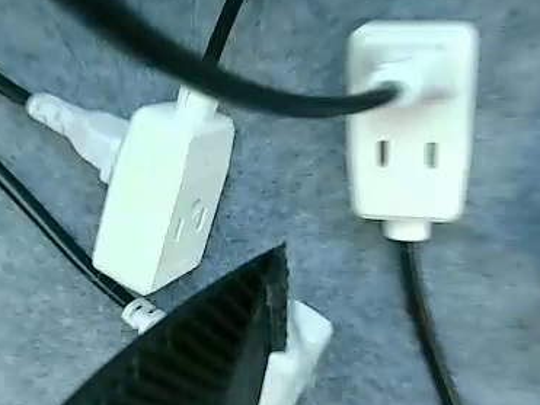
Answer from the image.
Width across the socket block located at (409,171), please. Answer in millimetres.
about 30mm
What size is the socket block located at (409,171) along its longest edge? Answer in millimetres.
about 57mm
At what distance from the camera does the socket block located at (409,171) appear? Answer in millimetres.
about 160mm
